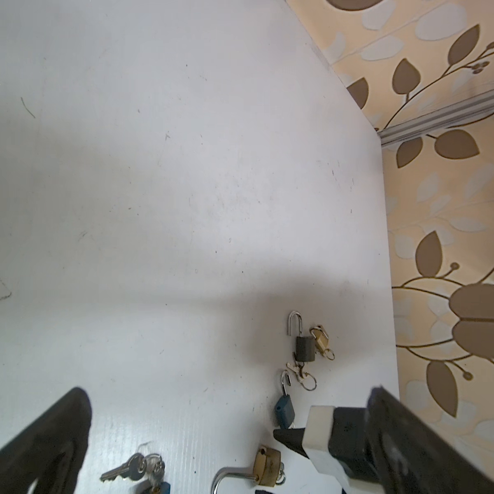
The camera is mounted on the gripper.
A laser rangefinder at the camera fires one pulse that strikes both the key at pixel (130, 470) and the brass padlock at pixel (319, 335). Does the reflection off the key at pixel (130, 470) come back earlier?
(1) no
(2) yes
Answer: 2
To move the key at pixel (130, 470) closer to the middle of the picture, which way would it have to go, left or right?
(1) right
(2) left
Answer: 1
Hauling the brass padlock at pixel (319, 335) over to the key at pixel (130, 470), which side of the brass padlock at pixel (319, 335) is the leading side, left or right?
(1) right
(2) left
Answer: 2
To bring the camera into contact with one of the key at pixel (130, 470) or the brass padlock at pixel (319, 335), which needs less travel?
(1) the key
(2) the brass padlock
Answer: 1
